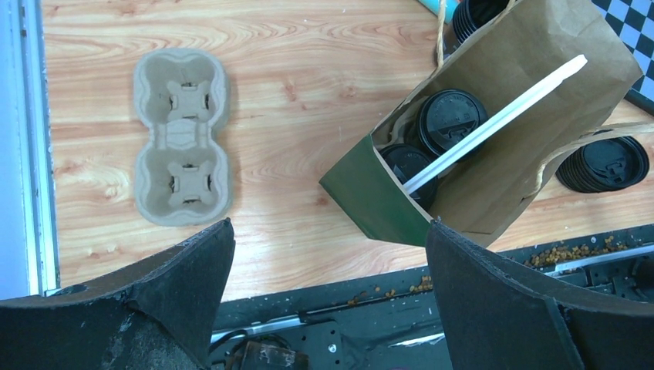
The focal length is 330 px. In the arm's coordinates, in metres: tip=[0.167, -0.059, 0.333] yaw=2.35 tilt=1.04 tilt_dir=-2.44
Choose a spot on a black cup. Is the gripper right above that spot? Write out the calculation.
Black cup: at (453, 113)
Spot straight below the gripper: (298, 233)
Error right in the picture ≈ 0.173 m
Error up in the picture ≈ 0.142 m
Picture right, in the arm's axes = (cos(yaw), sin(yaw)) = (cos(2.35), sin(2.35)) = (-0.703, 0.711)
Picture up, in the arm's axes = (-sin(yaw), cos(yaw)) = (-0.711, -0.703)
Move = error right × picture right + error up × picture up = 0.173 × (-0.703, 0.711) + 0.142 × (-0.711, -0.703) = (-0.223, 0.023) m
Goal = tip + move = (0.167, -0.059) + (-0.223, 0.023) = (-0.056, -0.036) m
Distance to move = √((-0.223)² + 0.023²) = 0.224 m
Lined up (within 0.02 m)? 0.224 ≥ 0.02, so no
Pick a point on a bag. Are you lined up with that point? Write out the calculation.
Bag: at (546, 31)
Spot straight below the gripper: (298, 233)
Error right in the picture ≈ 0.203 m
Error up in the picture ≈ 0.179 m
Picture right, in the arm's axes = (cos(yaw), sin(yaw)) = (cos(2.35), sin(2.35)) = (-0.703, 0.711)
Picture up, in the arm's axes = (-sin(yaw), cos(yaw)) = (-0.711, -0.703)
Move = error right × picture right + error up × picture up = 0.203 × (-0.703, 0.711) + 0.179 × (-0.711, -0.703) = (-0.270, 0.018) m
Goal = tip + move = (0.167, -0.059) + (-0.270, 0.018) = (-0.103, -0.041) m
Distance to move = √((-0.270)² + 0.018²) = 0.271 m
Lined up (within 0.02 m)? 0.271 ≥ 0.02, so no
